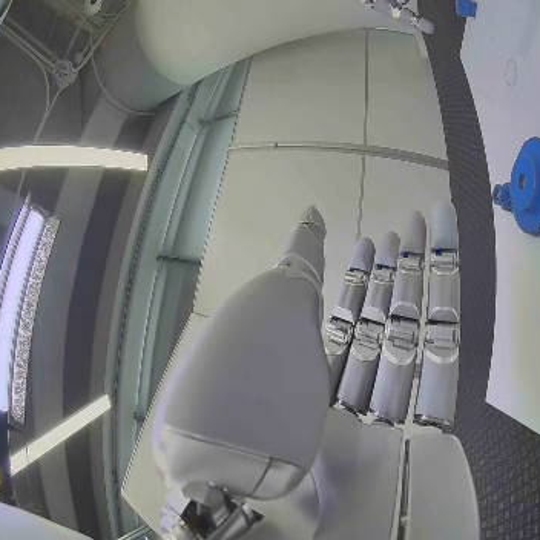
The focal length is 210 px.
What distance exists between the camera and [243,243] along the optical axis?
1350mm

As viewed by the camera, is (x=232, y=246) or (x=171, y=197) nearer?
(x=232, y=246)

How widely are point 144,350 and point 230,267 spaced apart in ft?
4.675

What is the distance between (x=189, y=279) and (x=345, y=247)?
156.4cm

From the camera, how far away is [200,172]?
2.210 m

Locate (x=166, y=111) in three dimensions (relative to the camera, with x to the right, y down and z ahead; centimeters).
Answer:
(-111.3, -133.8, 185.4)

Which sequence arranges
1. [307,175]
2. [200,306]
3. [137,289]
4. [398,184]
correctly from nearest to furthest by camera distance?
1. [398,184]
2. [307,175]
3. [200,306]
4. [137,289]

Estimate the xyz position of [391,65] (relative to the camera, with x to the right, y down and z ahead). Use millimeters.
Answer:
(794, -1157, 1027)

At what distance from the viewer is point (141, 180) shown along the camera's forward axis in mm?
1711

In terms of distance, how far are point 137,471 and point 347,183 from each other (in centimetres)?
172.9

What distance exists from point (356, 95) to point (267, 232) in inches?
36.92

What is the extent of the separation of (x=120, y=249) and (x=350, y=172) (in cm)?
190.6

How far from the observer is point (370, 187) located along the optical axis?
3.401 ft

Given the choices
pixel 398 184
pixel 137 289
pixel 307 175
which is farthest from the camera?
pixel 137 289

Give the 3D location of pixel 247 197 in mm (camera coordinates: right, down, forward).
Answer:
(-153, -392, 1385)

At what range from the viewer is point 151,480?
76.4 cm

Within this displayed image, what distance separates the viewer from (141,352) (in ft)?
6.396

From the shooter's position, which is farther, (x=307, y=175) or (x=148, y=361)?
(x=148, y=361)

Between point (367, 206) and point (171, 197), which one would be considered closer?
point (367, 206)

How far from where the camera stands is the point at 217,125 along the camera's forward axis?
2231 millimetres

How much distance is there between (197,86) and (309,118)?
1.730 m

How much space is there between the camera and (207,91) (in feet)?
7.412

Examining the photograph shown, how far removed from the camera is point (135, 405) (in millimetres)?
1810
